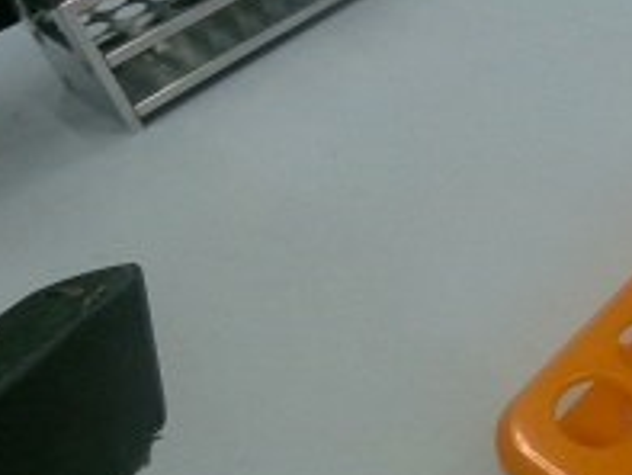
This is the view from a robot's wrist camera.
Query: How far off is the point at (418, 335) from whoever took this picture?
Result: approx. 9.3 inches
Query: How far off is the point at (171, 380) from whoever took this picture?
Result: approx. 10.2 inches
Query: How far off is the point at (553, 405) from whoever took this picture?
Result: approx. 5.7 inches
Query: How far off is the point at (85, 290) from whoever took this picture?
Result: approx. 3.4 inches
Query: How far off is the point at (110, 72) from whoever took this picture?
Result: approx. 15.2 inches
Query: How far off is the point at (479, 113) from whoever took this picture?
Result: approx. 12.7 inches
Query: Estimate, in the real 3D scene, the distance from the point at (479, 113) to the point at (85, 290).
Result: approx. 10.5 inches
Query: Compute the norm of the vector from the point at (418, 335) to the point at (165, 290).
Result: approx. 4.5 inches
